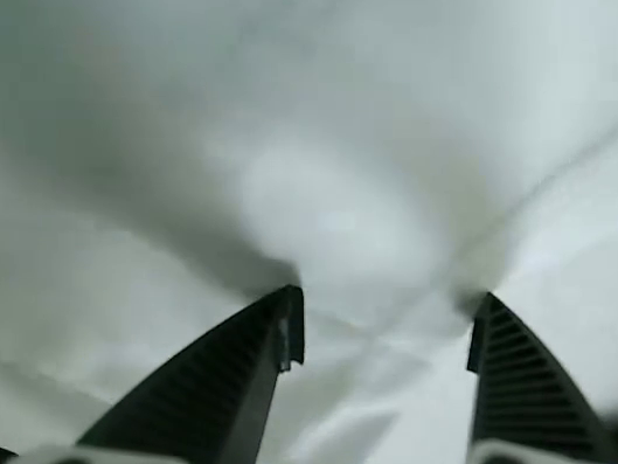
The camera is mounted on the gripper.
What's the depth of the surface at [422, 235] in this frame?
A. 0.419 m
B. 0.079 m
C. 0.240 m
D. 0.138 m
D
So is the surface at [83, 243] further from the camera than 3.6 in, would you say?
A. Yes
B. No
A
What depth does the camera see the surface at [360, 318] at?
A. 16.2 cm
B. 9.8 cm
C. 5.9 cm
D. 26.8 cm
A
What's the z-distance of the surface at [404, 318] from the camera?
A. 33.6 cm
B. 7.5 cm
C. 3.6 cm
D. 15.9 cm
D
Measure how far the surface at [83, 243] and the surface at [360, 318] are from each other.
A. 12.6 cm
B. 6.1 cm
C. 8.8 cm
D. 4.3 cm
C
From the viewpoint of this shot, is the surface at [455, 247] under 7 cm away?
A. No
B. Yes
A
